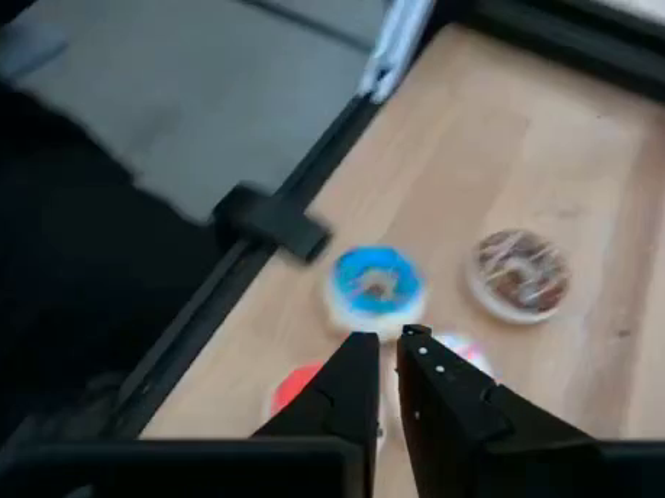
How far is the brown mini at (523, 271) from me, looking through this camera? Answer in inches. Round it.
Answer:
9 inches.
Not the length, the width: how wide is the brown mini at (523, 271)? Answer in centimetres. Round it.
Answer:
5 centimetres.
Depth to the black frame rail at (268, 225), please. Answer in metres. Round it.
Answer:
0.22 metres.
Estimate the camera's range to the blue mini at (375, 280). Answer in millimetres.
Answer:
204 millimetres.
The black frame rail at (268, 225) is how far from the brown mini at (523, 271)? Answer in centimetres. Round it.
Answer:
12 centimetres.
